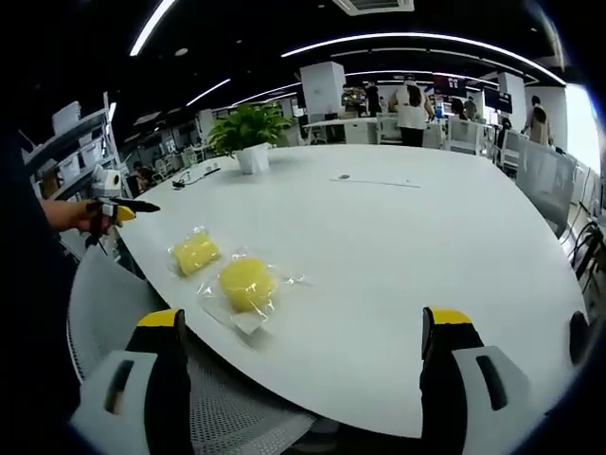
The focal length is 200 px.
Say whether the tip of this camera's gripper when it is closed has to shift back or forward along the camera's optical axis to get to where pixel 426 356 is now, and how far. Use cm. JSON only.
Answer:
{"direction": "back", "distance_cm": 6.3}

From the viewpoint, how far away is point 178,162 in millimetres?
5198

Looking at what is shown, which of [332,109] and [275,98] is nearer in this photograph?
[332,109]

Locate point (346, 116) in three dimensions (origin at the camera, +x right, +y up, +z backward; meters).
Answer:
(0.874, 2.250, -3.692)

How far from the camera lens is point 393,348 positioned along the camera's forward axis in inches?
6.95

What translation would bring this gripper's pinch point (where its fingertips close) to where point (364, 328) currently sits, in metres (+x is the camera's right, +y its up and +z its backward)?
(0.061, -0.071, -0.082)

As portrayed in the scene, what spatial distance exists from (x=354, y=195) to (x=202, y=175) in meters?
1.015

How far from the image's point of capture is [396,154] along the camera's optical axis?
82.4 centimetres

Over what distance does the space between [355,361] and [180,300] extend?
0.979 ft

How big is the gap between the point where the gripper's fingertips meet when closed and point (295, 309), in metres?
0.140

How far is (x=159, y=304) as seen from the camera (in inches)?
11.17

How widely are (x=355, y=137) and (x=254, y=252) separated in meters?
3.045

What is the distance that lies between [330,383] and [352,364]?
1.26 inches

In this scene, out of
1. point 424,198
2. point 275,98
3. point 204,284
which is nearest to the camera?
point 204,284

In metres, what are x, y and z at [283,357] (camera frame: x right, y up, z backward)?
(-0.024, -0.156, -0.193)

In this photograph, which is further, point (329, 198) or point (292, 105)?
point (292, 105)

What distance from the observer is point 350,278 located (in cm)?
28.3

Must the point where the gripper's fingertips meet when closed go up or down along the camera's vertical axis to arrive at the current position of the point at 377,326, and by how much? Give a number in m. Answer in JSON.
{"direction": "down", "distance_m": 0.069}

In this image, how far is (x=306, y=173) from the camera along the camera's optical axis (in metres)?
0.737

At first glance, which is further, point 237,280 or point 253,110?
point 253,110

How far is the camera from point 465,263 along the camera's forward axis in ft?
0.800

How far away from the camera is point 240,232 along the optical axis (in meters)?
0.450

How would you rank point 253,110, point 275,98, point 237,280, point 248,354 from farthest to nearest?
point 275,98 > point 253,110 > point 237,280 > point 248,354

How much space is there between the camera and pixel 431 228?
1.112 feet

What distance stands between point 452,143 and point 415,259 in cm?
248.0

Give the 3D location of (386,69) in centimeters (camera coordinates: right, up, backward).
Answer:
(260.8, 486.7, -451.1)

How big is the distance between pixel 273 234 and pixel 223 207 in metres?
0.279
